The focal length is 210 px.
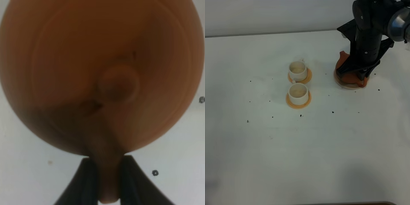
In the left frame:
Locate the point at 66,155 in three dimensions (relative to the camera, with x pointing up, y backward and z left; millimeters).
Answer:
(-36, -144, 24)

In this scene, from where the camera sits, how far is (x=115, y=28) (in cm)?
11.4

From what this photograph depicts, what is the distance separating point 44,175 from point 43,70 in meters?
0.075

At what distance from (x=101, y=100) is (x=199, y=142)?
7.8 centimetres

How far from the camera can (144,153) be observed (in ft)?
0.489

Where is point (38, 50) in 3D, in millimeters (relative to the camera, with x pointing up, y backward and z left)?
(28, -112, 34)

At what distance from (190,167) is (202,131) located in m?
0.027

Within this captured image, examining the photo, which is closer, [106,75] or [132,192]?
[132,192]

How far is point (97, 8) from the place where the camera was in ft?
0.362

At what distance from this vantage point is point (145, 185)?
0.280 feet

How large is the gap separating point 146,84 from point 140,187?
6.0 cm

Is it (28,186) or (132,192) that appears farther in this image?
(28,186)

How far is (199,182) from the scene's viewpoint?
0.510 feet

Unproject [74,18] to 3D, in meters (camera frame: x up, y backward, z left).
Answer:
(0.044, -0.110, 0.015)

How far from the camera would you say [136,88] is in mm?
123

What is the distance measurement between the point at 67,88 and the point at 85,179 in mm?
49

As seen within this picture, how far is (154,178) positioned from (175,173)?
0.60 inches

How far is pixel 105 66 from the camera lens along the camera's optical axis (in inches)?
4.61

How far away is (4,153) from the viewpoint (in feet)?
0.456

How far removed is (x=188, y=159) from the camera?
0.151m

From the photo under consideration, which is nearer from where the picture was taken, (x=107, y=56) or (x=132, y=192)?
(x=132, y=192)
